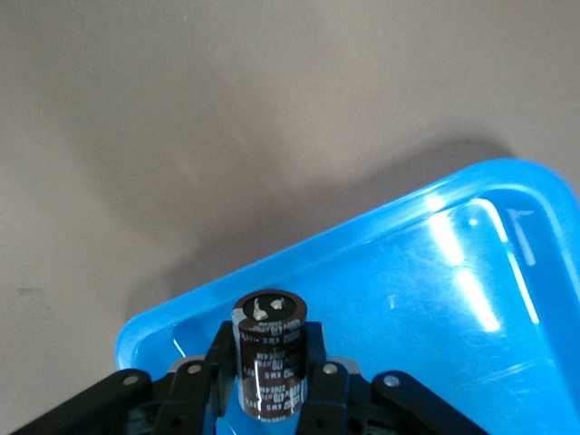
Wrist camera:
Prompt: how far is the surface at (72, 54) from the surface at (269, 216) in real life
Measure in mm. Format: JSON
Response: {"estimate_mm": 142}

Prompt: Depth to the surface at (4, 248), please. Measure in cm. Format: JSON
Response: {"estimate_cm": 23.6}

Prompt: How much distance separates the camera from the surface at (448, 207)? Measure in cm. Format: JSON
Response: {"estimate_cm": 16.7}

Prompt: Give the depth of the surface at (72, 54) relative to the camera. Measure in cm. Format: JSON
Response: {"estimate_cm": 19.5}

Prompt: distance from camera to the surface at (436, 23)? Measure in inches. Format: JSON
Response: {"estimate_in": 6.7}

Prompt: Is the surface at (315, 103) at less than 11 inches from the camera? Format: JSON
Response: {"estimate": true}

